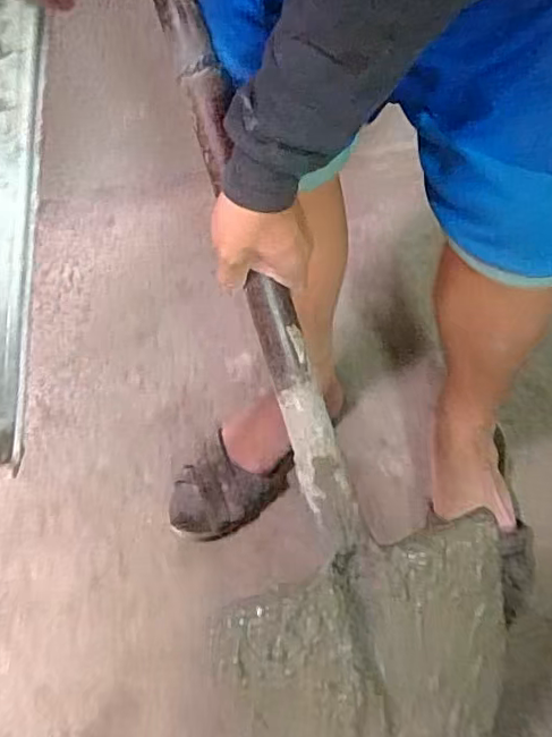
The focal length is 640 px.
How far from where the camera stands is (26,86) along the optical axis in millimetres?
433

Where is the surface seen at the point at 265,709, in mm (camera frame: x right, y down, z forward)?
(-11, 245, 543)

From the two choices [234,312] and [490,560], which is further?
[234,312]

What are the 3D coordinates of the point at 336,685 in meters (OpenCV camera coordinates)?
(0.042, 0.226, 0.539)

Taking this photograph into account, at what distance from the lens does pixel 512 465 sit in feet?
2.820

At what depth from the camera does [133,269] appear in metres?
1.091

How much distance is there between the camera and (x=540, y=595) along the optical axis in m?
0.788

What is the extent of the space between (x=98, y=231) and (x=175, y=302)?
0.734 feet

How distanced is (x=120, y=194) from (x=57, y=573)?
66.0 cm

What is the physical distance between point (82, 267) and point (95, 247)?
4.9cm

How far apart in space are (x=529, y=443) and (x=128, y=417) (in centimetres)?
53.8

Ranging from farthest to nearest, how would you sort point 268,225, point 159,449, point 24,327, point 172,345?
point 172,345 → point 159,449 → point 24,327 → point 268,225

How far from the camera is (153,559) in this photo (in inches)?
32.76

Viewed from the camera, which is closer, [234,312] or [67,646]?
[67,646]

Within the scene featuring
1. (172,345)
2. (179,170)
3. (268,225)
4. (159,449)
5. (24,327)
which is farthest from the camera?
(179,170)

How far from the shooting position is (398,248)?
108.9cm

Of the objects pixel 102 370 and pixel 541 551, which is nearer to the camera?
pixel 541 551

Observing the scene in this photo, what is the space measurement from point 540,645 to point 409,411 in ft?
0.950

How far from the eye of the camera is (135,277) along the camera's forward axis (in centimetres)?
108.3

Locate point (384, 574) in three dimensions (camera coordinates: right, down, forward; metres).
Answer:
(0.080, 0.148, 0.535)

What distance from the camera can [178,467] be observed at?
0.890 metres

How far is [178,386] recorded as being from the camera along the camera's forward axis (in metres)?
0.960

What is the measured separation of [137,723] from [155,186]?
83.1 cm
